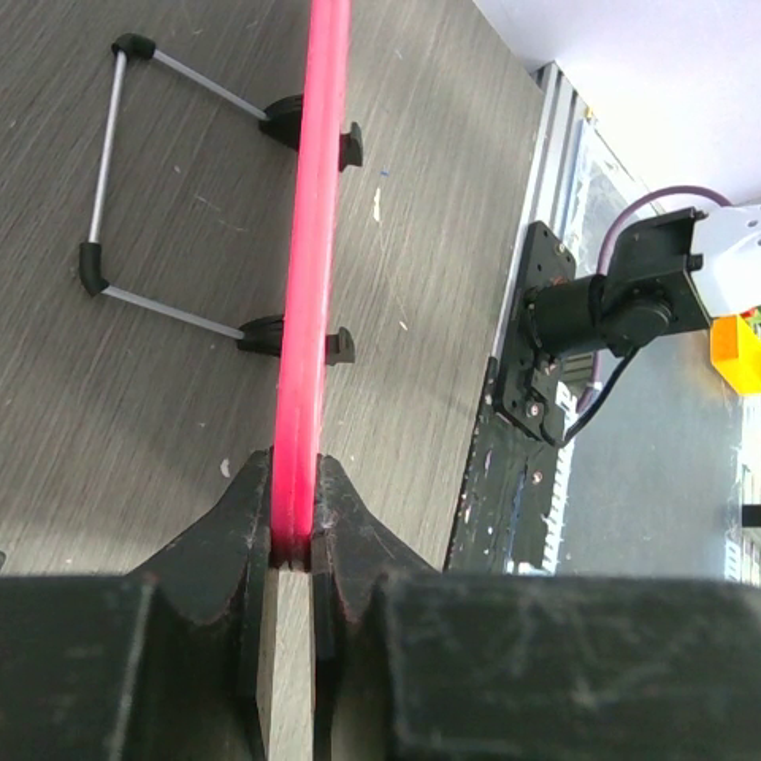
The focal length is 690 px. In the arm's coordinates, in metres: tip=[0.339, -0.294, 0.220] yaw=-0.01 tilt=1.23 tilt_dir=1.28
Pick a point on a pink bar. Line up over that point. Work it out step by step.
Pink bar: pixel (327, 103)
Spot straight below the gripper: (16, 518)
Gap right in the picture ≈ -0.029 m (as if seen from straight overhead; perspective puts the point's pixel right of the landing spot)
Gap up in the picture ≈ 0.051 m
Picture right, in the arm's axes = (cos(yaw), sin(yaw)) = (cos(-0.01), sin(-0.01)) = (1.000, -0.010)
Picture up, in the arm's axes = (-sin(yaw), cos(yaw)) = (0.010, 1.000)
Move = gap right · picture right + gap up · picture up = -0.029 · (1.000, -0.010) + 0.051 · (0.010, 1.000) = (-0.028, 0.051) m
Target = tip + move = (0.339, -0.294) + (-0.028, 0.051) = (0.311, -0.243) m
Length of the move = √((-0.028)² + 0.051²) = 0.058 m
Lined up to begin with (within 0.02 m)? 0.058 ≥ 0.02, so no
